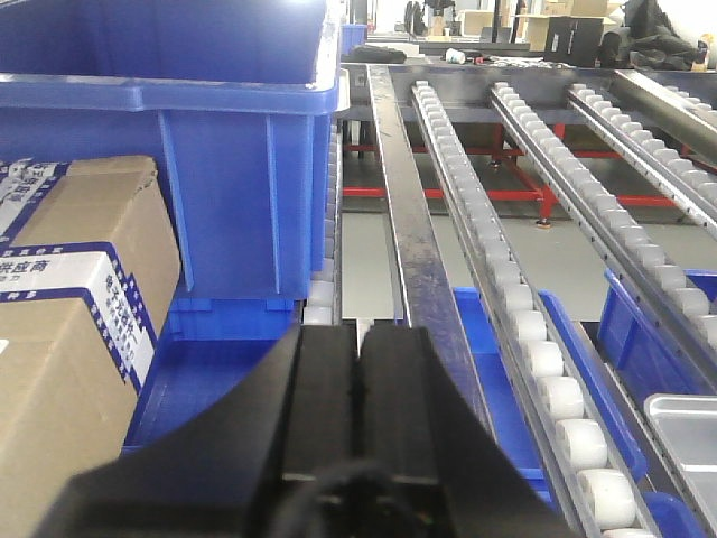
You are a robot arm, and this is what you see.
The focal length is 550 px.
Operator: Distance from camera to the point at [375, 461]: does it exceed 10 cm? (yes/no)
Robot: No.
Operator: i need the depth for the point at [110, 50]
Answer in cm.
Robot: Looks like 72.8 cm.
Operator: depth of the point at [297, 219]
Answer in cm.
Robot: It's roughly 38.4 cm from the lens.
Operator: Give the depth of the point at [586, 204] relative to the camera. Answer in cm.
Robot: The point at [586, 204] sits about 64.5 cm away.
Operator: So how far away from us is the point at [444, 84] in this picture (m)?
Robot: Roughly 1.019 m from the viewpoint.
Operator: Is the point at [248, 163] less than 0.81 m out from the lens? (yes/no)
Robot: Yes.
